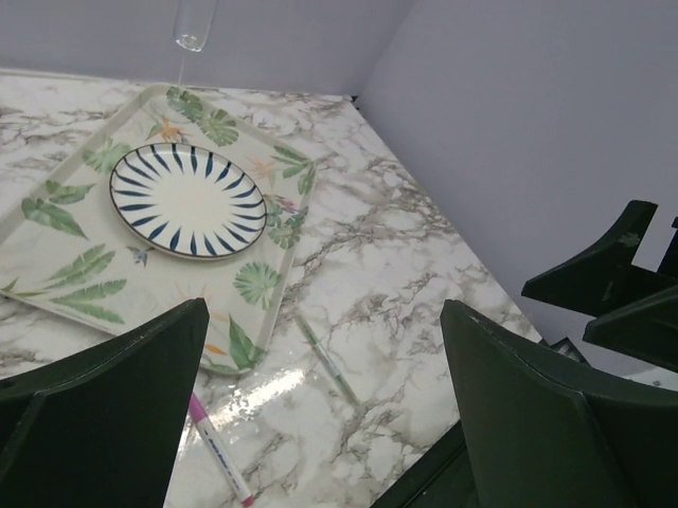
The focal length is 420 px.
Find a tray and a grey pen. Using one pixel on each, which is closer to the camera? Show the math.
Tray: at (74, 261), depth ≈ 44.5 cm
Grey pen: at (304, 327), depth ≈ 54.6 cm
Compare the depths: 44.5 < 54.6
Answer: tray
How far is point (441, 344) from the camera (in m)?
0.65
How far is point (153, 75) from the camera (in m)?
0.69
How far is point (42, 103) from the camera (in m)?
0.56
